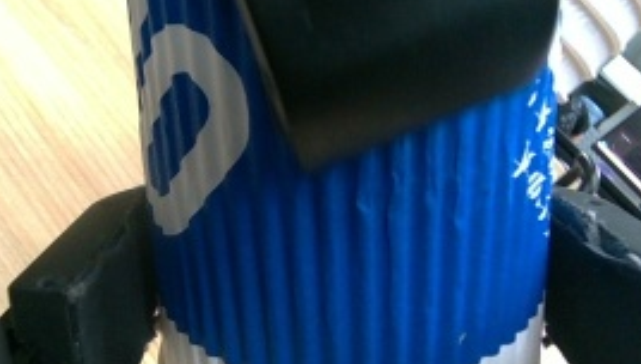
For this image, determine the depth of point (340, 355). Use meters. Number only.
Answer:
0.066
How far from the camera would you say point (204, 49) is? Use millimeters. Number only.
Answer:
60
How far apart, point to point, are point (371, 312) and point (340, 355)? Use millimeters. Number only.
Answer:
7
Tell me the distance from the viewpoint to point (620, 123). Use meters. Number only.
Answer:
1.684
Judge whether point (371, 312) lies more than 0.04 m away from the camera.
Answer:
Yes.
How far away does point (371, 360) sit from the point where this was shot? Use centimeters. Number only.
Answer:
6.7
